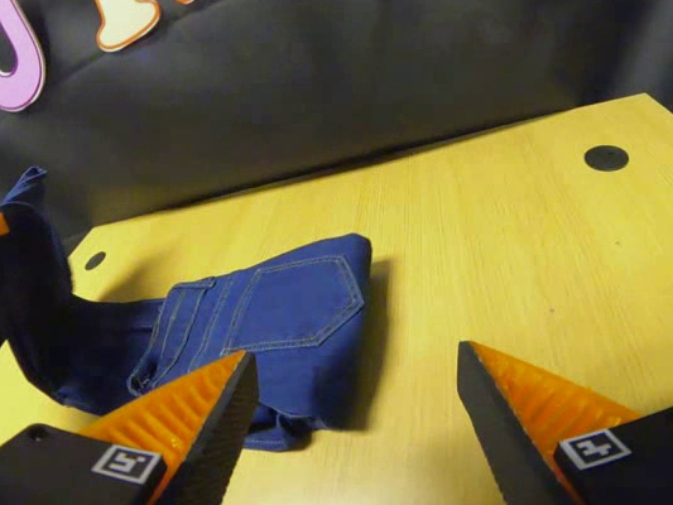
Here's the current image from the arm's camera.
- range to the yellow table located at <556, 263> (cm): 33.3
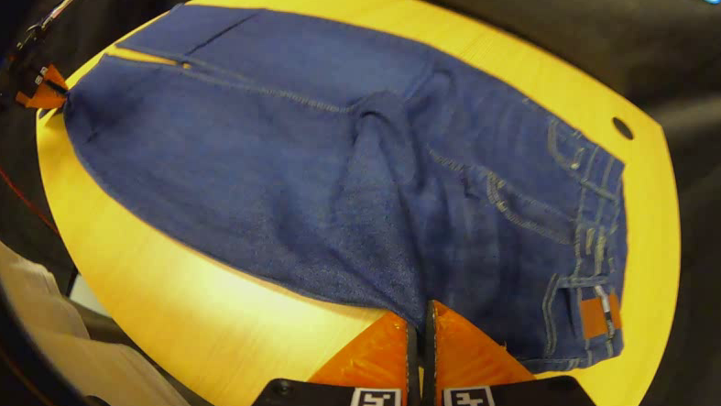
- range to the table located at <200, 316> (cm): 18.1
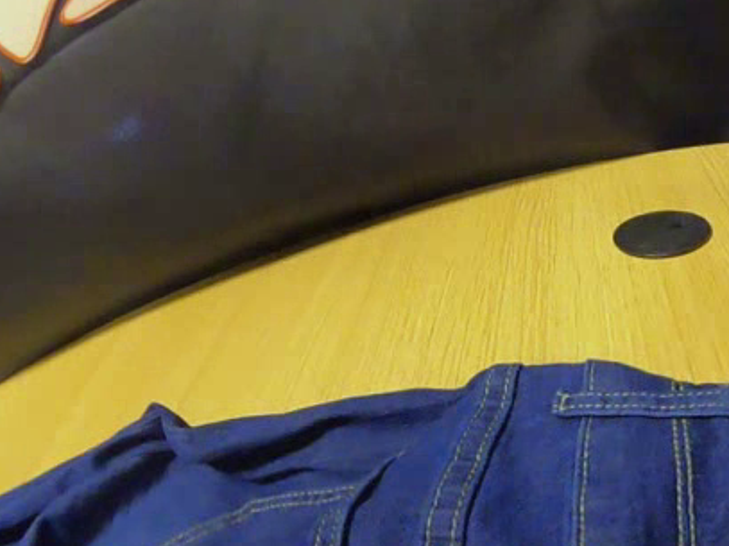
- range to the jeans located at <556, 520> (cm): 13.1
